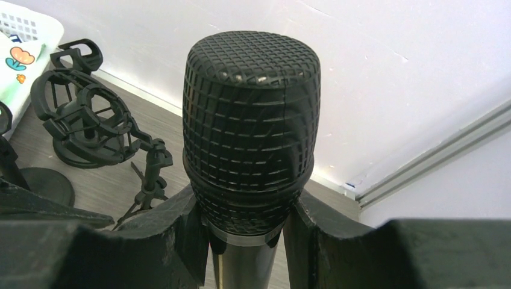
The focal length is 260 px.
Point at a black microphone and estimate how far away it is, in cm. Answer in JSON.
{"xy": [250, 93], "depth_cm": 6.9}
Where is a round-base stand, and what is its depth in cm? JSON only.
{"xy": [50, 186], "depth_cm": 39.7}
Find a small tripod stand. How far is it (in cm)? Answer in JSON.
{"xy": [158, 159], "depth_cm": 30.0}
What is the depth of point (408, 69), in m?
0.435
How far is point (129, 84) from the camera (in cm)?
60.1
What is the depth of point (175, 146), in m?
0.547
